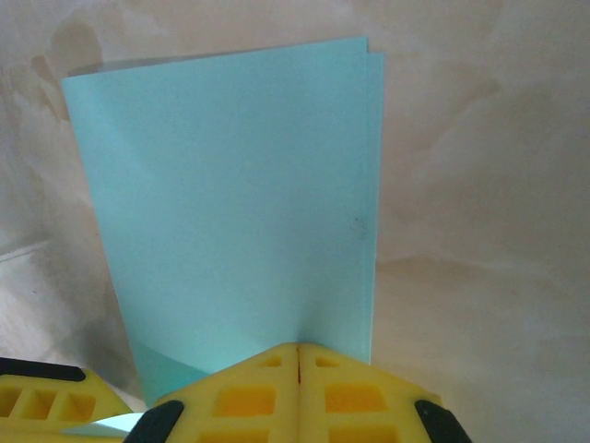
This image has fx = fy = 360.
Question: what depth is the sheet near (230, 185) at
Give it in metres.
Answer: 0.088 metres

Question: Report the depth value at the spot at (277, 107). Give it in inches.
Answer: 2.9 inches

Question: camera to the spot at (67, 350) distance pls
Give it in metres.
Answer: 0.188 metres

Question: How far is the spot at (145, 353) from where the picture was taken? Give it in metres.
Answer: 0.142 metres

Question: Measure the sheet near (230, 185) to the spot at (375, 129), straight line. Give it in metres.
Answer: 0.039 metres

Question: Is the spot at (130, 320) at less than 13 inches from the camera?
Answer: yes

